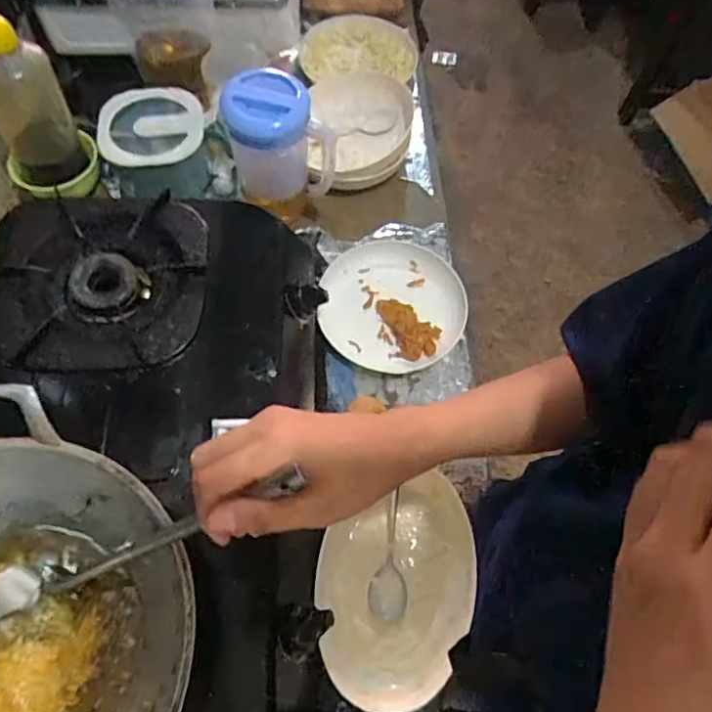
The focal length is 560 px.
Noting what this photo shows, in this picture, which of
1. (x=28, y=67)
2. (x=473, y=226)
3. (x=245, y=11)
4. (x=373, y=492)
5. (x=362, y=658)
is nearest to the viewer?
(x=373, y=492)

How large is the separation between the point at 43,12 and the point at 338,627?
93.7 cm

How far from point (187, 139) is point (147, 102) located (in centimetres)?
8.2

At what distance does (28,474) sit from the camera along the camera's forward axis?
1.468 feet

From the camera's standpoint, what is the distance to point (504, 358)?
1684mm

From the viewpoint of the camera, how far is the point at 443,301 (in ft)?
2.405

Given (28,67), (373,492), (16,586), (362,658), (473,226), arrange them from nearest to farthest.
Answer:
(373,492) → (16,586) → (362,658) → (28,67) → (473,226)

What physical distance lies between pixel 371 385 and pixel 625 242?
1.612 m

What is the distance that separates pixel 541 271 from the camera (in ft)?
5.756

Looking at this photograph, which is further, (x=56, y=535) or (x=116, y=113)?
(x=116, y=113)

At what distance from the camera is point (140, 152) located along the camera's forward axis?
0.746 m

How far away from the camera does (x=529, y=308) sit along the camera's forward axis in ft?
5.693

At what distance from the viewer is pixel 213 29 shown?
794 mm

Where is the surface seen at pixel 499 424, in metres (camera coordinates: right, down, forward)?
(0.099, 0.048, 0.384)

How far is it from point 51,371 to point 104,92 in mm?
648

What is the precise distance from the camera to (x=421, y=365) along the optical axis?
0.698 meters

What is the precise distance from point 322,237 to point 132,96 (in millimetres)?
311

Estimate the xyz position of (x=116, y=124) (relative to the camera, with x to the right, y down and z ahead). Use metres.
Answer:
(-0.322, -0.312, 0.759)

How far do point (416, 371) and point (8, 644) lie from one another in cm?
47.6

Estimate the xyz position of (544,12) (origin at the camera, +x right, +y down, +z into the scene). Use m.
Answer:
(0.669, -1.219, 1.963)

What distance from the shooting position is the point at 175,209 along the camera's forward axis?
24.90 inches
